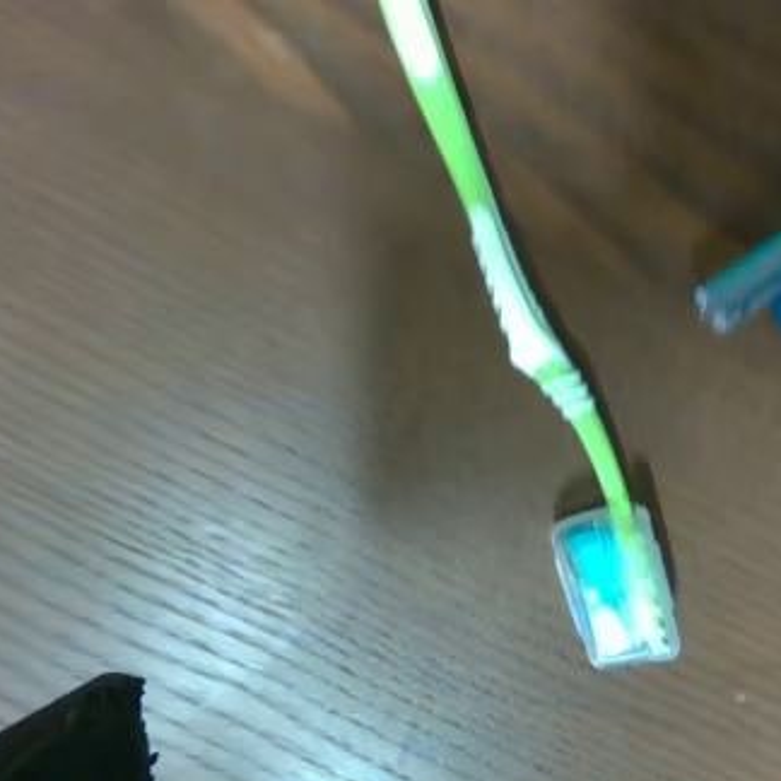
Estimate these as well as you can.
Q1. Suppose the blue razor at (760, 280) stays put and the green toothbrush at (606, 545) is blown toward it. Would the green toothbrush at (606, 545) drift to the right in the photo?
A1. yes

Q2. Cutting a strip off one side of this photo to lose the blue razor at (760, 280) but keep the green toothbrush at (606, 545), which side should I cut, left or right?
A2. right

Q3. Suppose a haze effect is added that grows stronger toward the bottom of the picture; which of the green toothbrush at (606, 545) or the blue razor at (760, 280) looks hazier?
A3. the green toothbrush

